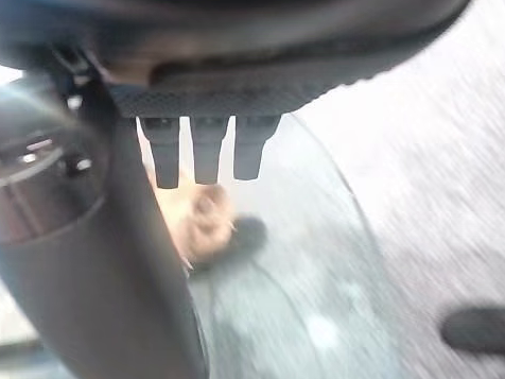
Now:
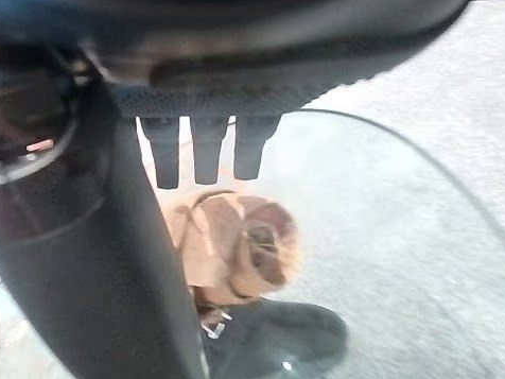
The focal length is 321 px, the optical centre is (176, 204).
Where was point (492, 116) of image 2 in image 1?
hidden
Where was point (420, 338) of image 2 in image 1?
[308, 221]
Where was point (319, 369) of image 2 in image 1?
[246, 259]
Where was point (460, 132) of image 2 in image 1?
hidden
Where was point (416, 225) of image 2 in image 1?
[302, 135]
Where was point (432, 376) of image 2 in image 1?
[317, 244]
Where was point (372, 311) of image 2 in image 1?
[277, 208]
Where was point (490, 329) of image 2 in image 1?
[351, 205]
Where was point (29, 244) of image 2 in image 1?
on the gripper
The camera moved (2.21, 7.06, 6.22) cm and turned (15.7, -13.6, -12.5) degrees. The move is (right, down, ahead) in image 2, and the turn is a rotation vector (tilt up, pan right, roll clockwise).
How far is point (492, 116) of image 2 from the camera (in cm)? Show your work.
In image 1: hidden, so can't triangulate
Estimated depth ≈ 54.2 cm
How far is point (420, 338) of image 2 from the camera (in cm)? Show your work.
In image 1: (308, 221)
Lens distortion: small
With the camera's turn undone = (308, 221) rotated by (-15.7, 13.6, 12.5) degrees = (404, 367)
Disparity in y = 367 − 338 = 29 px
Pixels from centre = 367 − 204 = 163 px
Depth = (focal length × move down − pixels from centre × move ahead) / disparity = (321 × 7.06 − 163 × 6.22) / 29 = (2266.26 − 1013.86) / 29 = 1252.4 / 29 = 43.2 cm
